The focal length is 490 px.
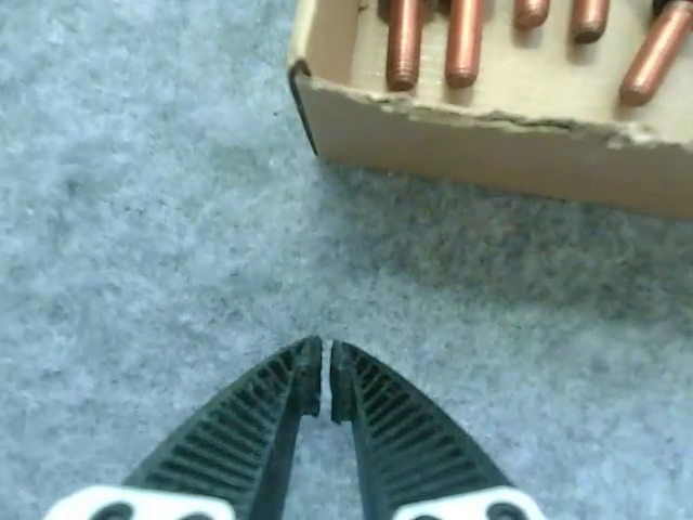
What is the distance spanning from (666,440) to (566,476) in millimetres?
29

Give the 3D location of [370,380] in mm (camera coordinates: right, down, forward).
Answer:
(3, 27, 111)

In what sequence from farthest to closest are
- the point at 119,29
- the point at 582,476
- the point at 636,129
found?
the point at 119,29, the point at 582,476, the point at 636,129

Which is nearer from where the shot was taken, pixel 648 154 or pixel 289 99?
pixel 648 154

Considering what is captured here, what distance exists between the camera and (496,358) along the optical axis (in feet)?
0.450

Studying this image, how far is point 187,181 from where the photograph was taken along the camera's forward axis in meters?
0.147

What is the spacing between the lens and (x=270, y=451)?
0.088 meters

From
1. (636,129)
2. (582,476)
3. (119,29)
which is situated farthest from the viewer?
(119,29)

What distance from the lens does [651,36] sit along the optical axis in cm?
14.1

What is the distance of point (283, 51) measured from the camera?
6.02 inches

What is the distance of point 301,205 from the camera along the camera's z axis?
0.145m

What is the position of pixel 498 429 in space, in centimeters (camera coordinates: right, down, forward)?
(3.8, 4.6, 13.4)

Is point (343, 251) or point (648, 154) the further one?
point (343, 251)

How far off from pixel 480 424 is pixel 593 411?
0.031 m

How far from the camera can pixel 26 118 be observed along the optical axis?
15.1cm

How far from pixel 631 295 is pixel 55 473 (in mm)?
169

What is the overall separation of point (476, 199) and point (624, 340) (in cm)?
5.7

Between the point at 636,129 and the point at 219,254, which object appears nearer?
the point at 636,129

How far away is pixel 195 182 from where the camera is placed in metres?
0.147

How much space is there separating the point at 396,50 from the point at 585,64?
0.191ft

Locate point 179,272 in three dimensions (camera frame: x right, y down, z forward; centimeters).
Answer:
(-5.3, 0.3, 14.3)

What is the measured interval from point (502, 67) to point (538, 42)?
0.014 m

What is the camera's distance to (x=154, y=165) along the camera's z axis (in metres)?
0.148
